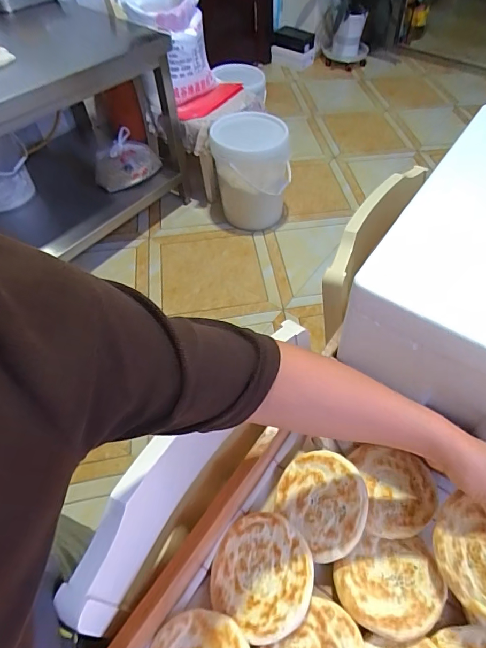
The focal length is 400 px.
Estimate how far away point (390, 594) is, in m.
0.442
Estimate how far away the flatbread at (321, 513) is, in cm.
49.9
